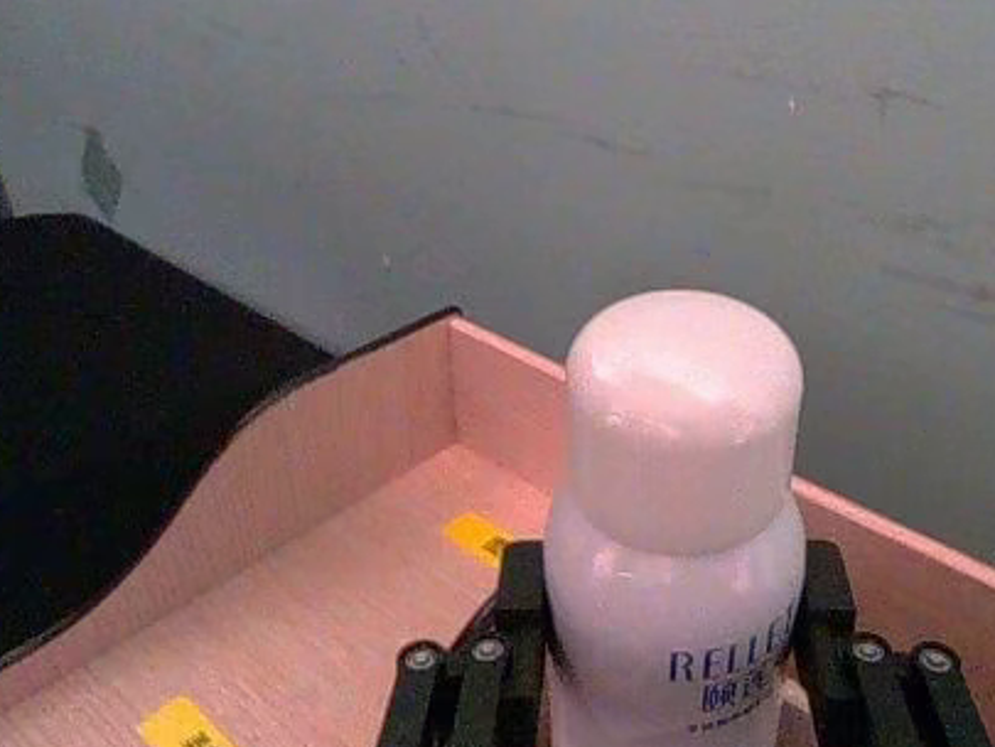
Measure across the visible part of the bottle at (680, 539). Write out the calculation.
Real size ≈ 3.8 cm
Endpoints: (546, 539), (802, 539)
Apparent size = 802 - 546 = 256 px
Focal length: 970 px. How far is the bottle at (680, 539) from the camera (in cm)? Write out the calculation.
Depth = focal length * real size / apparent size = 970 * 3.8 / 256 = 14.4 cm
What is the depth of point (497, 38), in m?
0.41
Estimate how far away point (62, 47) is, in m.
0.69
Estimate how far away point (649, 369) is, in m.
0.13
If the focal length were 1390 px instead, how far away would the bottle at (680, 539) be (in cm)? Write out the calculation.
Depth = focal length * real size / apparent size = 1390 * 3.8 / 256 = 20.6 cm
